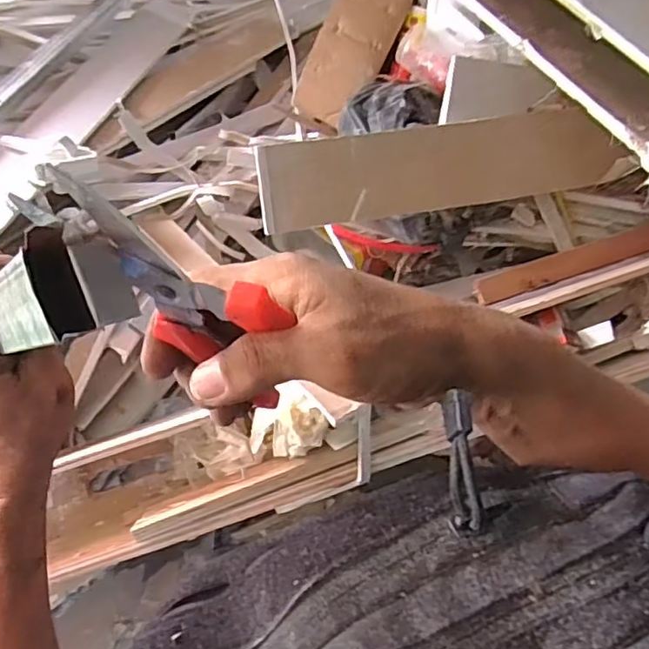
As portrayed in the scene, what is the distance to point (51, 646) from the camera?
317 mm

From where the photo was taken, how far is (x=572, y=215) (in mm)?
935

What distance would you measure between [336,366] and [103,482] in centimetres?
78.9

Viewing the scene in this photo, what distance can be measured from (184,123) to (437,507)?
96.8 centimetres

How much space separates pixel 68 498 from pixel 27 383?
0.573 meters

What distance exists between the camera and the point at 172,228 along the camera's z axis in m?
0.872

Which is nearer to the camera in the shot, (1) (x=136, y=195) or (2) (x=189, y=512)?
(2) (x=189, y=512)

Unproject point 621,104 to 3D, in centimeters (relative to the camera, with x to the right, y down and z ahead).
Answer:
(32.2, -23.9, 69.3)

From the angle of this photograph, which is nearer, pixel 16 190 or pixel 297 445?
pixel 297 445

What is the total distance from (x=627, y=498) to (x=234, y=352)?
153mm

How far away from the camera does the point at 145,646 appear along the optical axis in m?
0.194

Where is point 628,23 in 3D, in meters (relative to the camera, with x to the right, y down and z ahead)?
(0.305, -0.304, 0.647)

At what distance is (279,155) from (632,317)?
1.664ft

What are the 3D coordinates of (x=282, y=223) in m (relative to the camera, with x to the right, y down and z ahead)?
(-0.054, -0.124, 0.731)

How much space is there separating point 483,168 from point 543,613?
2.281 feet

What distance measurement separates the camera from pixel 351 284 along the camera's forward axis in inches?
9.44

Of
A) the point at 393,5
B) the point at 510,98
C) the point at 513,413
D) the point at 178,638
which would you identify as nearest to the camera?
the point at 178,638

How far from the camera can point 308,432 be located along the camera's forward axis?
0.656 metres

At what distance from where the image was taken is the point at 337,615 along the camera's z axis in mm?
198

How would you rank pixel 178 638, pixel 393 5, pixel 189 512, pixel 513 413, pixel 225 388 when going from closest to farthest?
pixel 178 638 < pixel 225 388 < pixel 513 413 < pixel 189 512 < pixel 393 5

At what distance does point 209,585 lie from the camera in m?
0.221

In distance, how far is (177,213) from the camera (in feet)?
2.975

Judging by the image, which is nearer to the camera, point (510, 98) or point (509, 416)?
point (509, 416)
